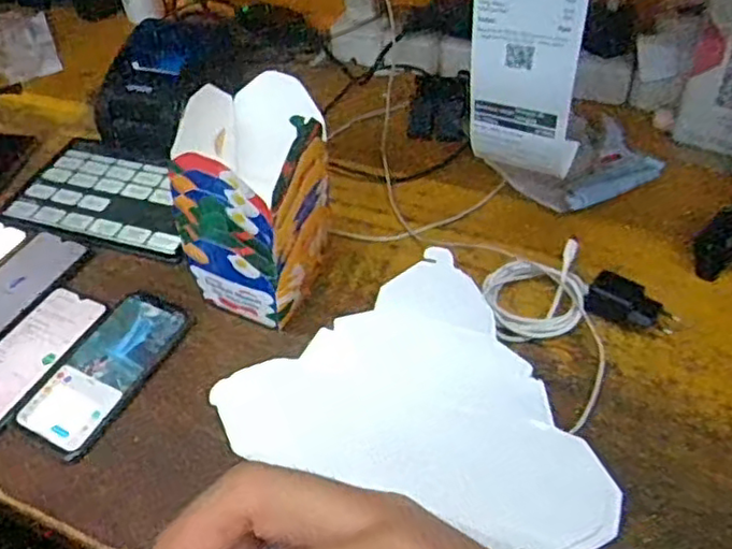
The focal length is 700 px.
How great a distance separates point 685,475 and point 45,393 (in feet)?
1.732

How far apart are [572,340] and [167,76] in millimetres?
562

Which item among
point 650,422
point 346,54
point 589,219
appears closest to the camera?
point 650,422

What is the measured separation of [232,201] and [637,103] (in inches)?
22.37

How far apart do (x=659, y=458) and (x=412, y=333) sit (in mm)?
213

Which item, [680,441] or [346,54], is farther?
[346,54]

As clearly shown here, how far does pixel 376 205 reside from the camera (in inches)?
30.57

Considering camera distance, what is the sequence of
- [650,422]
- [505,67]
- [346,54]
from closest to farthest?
[505,67] → [650,422] → [346,54]

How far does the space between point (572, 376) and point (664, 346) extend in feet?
0.299

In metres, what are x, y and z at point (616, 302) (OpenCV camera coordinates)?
(0.226, 0.024, 0.654)

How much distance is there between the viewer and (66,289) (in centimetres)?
69.5

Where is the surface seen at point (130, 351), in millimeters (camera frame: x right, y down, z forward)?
(-215, 70, 634)

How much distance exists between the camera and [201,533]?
0.779 ft

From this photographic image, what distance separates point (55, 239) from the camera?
751 mm

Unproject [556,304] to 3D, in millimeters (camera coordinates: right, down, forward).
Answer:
(172, 26, 654)

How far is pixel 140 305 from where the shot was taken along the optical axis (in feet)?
2.189

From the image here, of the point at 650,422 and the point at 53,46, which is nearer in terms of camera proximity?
the point at 650,422

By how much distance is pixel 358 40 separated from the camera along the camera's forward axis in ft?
3.126

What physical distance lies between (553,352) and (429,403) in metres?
0.133

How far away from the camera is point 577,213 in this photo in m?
0.728

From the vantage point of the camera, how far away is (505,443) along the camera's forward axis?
1.835 feet

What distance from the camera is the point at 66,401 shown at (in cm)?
60.2

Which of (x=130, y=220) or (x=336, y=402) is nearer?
(x=336, y=402)
